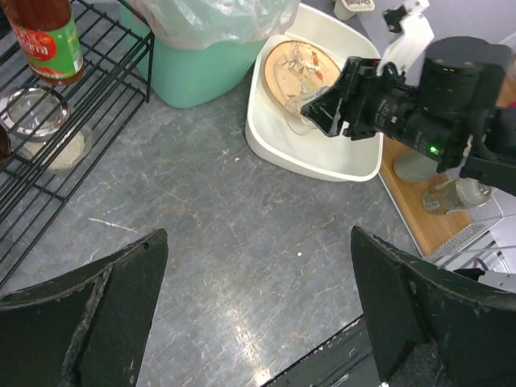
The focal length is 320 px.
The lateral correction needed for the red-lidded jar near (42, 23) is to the left.
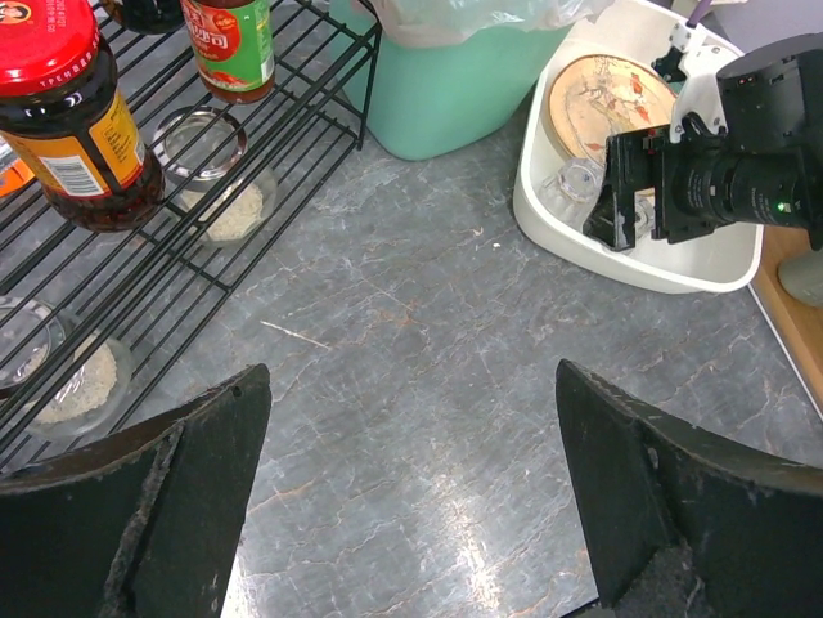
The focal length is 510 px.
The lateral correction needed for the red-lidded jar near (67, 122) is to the left.
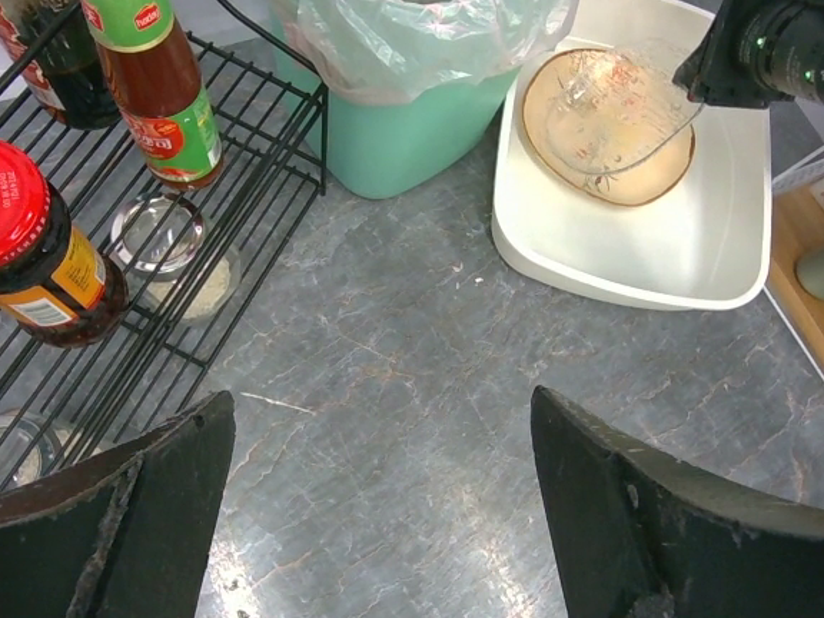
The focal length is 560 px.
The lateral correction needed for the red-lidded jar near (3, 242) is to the left.
